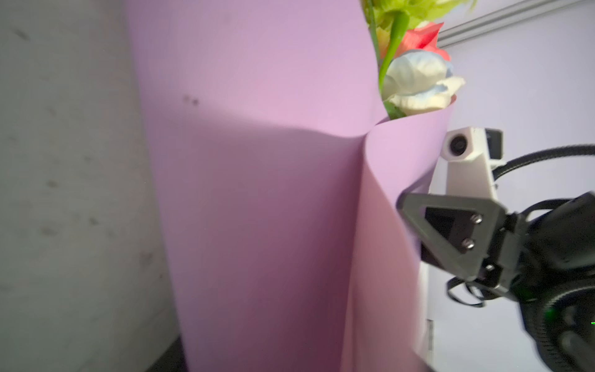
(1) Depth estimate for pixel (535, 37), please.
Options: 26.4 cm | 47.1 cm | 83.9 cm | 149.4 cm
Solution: 47.1 cm
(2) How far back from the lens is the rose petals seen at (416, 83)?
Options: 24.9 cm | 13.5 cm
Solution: 13.5 cm
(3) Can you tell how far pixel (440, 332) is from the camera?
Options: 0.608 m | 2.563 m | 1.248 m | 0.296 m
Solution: 0.608 m
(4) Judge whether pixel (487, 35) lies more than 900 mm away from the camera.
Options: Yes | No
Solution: No
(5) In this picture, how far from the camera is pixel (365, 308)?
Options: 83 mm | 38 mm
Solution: 83 mm
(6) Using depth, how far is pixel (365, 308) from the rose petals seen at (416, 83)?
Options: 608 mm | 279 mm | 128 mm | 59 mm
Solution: 128 mm
